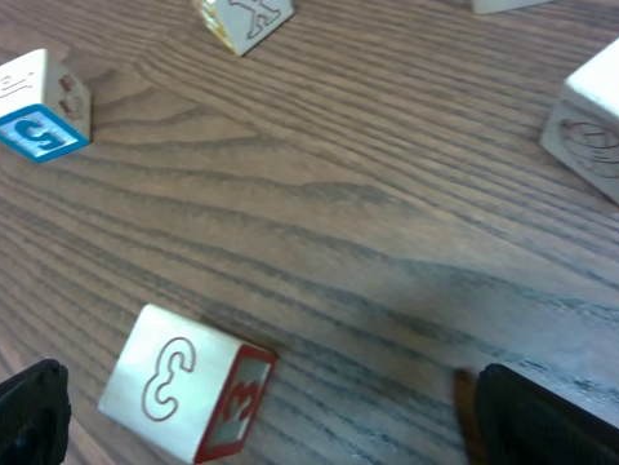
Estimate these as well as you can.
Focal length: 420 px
- Compare the depth of point (241, 222) and point (125, 20). Which is farther?
- Point (125, 20)
- Can you tell how far the blue-faced cube seen at (34, 106) is from the camera?
- 154 mm
- Depth of point (223, 97) from the viewer?
- 170 mm
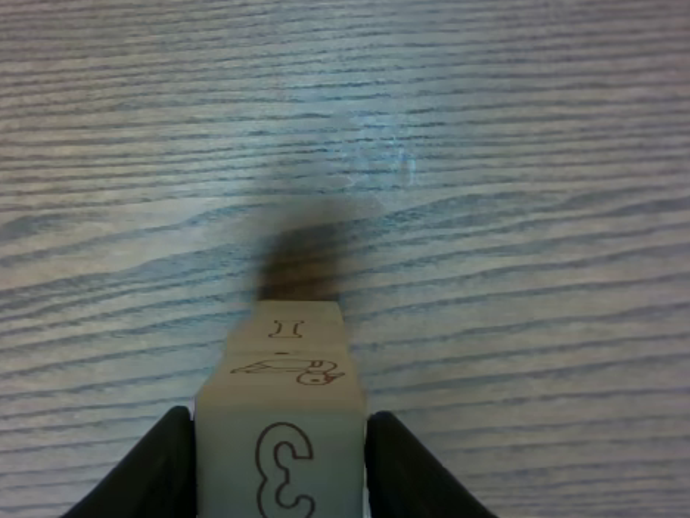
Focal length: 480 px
- Compare the depth of point (422, 136) and the pale printed cube seen at (279, 437). Which is farther?
- Point (422, 136)
- Can you tell how far point (687, 431) is from the camera?
- 188 mm
- Depth of point (25, 393) from the viewer?
- 170 mm
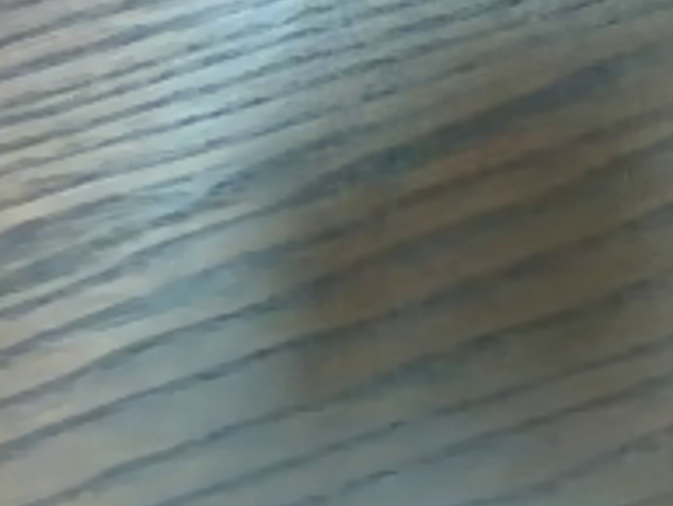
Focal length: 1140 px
- Can you tell how far point (47, 64) is from the camera?
- 208 mm
- Depth of point (294, 232) from the viewer?
- 208 mm
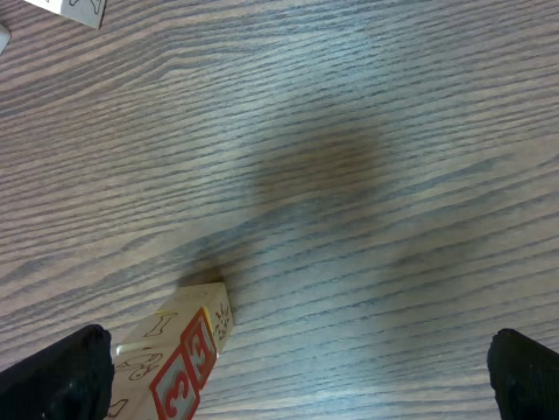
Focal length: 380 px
- Can you tell how far point (69, 293) is from the camera?
- 240 mm
- Depth of the tower seen at (176, 349) from the viewer?
- 159 mm
